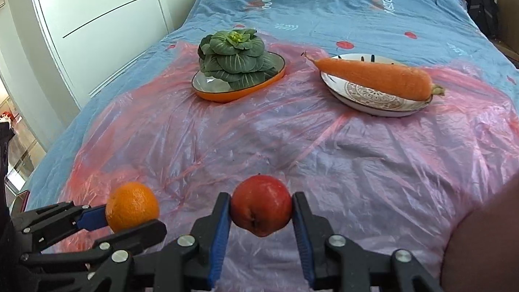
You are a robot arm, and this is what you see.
the depth move for the red fruit near (x=262, y=200) to reach the carrot, relative to the camera, is farther
The side of the image the red fruit near (x=262, y=200) must move toward to reach the carrot is the right.
Looking at the image, the red fruit near (x=262, y=200) is positioned relative to the carrot in this vertical direction: down.
